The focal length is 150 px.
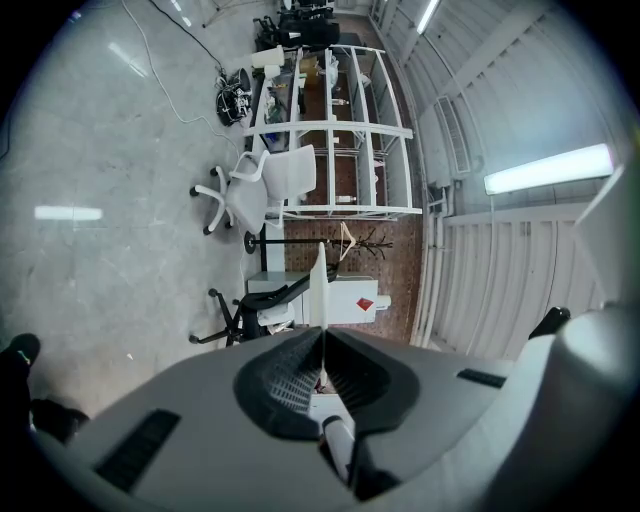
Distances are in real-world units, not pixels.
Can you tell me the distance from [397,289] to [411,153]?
2.070 meters

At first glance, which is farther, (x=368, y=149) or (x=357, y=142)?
(x=357, y=142)

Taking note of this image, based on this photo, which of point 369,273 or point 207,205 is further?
point 369,273

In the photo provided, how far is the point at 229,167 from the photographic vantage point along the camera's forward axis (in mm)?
1107

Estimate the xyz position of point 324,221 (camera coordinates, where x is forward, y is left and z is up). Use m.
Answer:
(1.900, -0.028, 0.399)

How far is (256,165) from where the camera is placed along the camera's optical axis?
88.8cm

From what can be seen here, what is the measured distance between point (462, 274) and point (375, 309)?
1331mm

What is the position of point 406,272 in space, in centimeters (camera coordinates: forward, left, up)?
(200.9, -121.8, -28.8)

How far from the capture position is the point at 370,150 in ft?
4.258

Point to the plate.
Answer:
[320, 285]

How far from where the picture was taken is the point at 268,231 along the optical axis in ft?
6.185

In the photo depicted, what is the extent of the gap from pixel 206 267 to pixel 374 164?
1778 mm

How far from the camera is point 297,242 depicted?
158.2cm

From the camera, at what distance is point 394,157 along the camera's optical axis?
1520mm

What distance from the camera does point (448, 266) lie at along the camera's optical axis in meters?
1.815

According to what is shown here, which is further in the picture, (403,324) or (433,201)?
(403,324)

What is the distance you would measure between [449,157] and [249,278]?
278.4cm

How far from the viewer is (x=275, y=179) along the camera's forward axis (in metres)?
1.009
